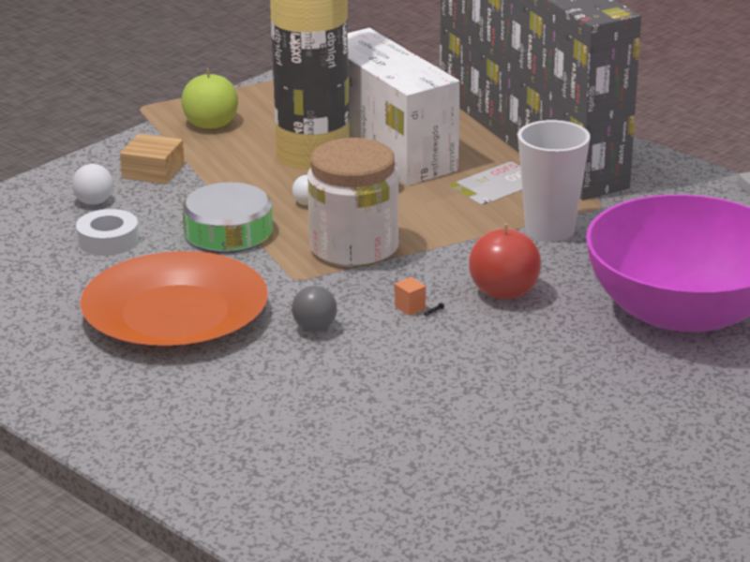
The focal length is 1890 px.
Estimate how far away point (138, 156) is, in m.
1.893
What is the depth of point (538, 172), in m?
1.749
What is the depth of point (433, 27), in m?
4.697
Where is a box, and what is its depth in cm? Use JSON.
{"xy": [549, 73], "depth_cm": 185.8}
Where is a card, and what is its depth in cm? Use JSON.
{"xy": [490, 184], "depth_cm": 189.1}
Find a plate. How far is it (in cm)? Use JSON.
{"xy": [173, 298], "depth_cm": 169.3}
